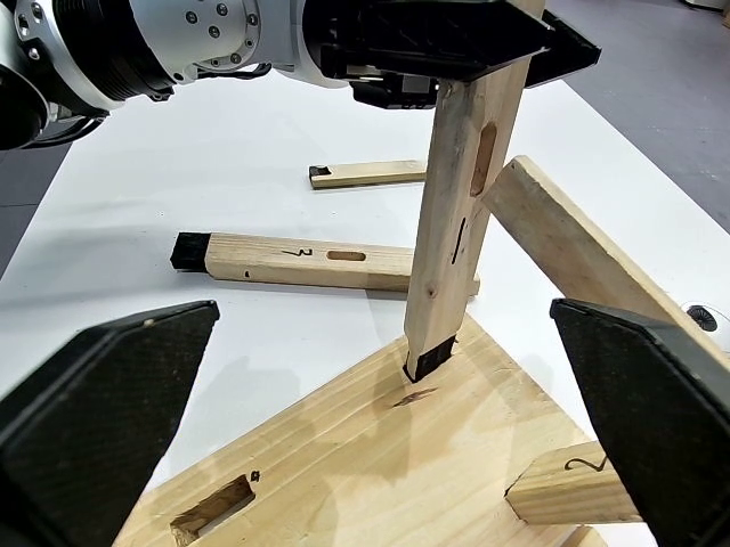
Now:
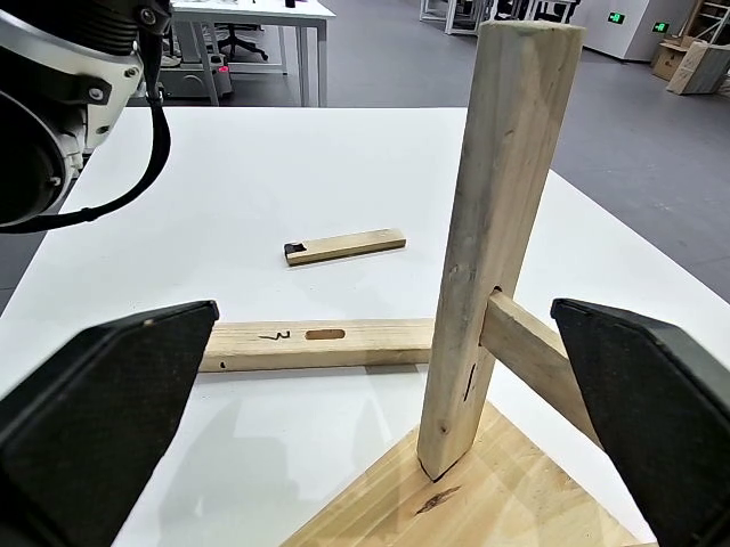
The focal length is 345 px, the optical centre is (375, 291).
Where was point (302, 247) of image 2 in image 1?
[327, 171]
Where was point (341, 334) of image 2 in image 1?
[362, 257]
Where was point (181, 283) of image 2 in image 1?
[207, 195]
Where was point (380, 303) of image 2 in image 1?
[403, 233]
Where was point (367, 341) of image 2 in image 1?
[388, 266]
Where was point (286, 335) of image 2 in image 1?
[309, 253]
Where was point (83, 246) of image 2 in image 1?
[111, 152]
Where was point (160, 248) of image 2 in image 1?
[186, 160]
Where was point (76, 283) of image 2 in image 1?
[106, 186]
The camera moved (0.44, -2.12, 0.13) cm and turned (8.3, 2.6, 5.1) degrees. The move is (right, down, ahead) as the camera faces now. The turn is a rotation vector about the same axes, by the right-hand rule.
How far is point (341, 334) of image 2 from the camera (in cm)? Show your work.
Same point in image 1: (362, 257)
Lens distortion: small
With the camera's turn undone = (362, 257) rotated by (-8.3, -2.6, -5.1) degrees = (346, 309)
Parallax in y = 309 − 334 = -25 px
Pixels from centre = 309 − 291 = 18 px
Depth = (focal length × move down − pixels from centre × move ahead) ÷ parallax = (345 × (-2.12) − 18 × 0.13) ÷ (-25) = (-731.4 − 2.34) ÷ (-25) = -733.74 ÷ (-25) = 29.3 cm
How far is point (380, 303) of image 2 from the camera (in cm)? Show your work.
Same point in image 1: (403, 233)
Lens distortion: small
With the camera's turn undone = (403, 233) rotated by (-8.3, -2.6, -5.1) degrees = (384, 282)
Parallax in y = 282 − 303 = -21 px
Pixels from centre = 282 − 291 = -9 px
Depth = (focal length × move down − pixels from centre × move ahead) ÷ parallax = (345 × (-2.12) − (-9) × 0.13) ÷ (-21) = (-731.4 − (-1.17)) ÷ (-21) = -730.23 ÷ (-21) = 34.8 cm
